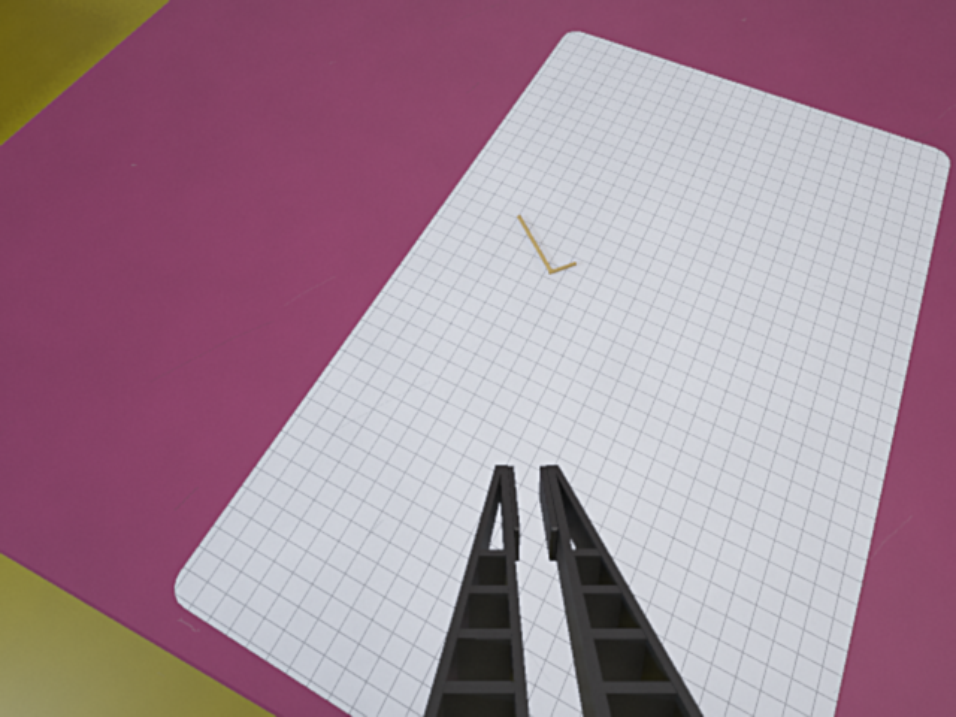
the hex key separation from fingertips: 248 mm
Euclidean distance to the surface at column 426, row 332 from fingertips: 215 mm
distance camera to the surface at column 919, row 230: 364 mm
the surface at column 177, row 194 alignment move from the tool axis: left: 205 mm / up: 25 mm
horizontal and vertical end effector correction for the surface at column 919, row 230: right: 267 mm / up: 6 mm
